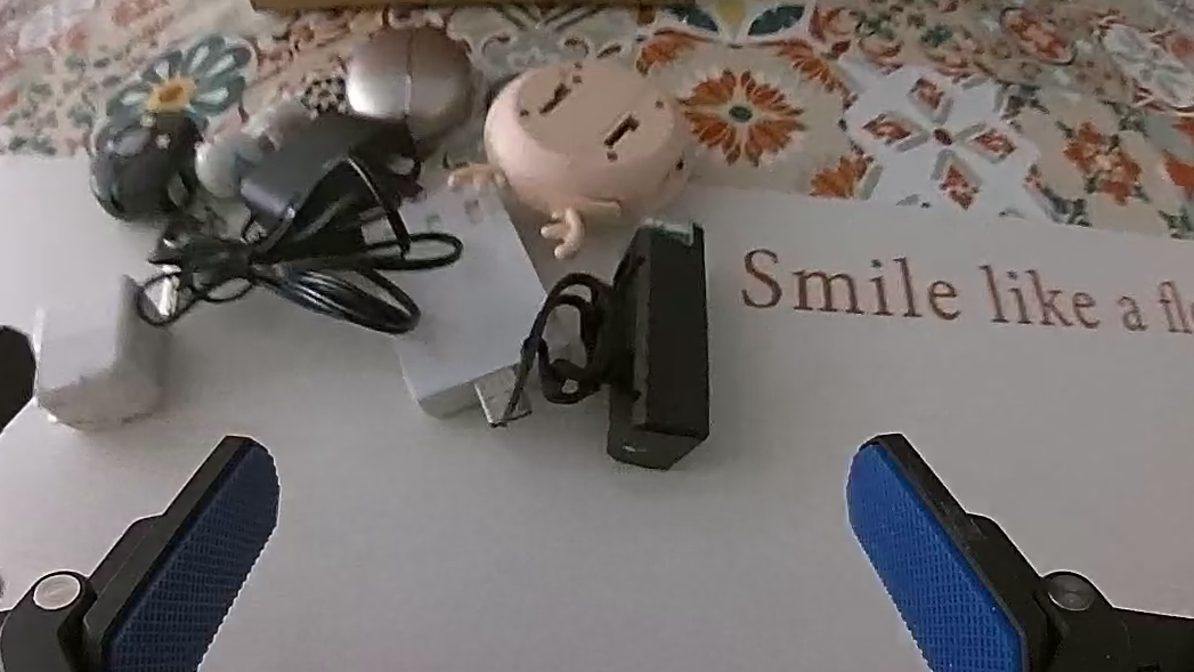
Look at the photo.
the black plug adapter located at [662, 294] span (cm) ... 7.2
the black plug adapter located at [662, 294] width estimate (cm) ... 2.5
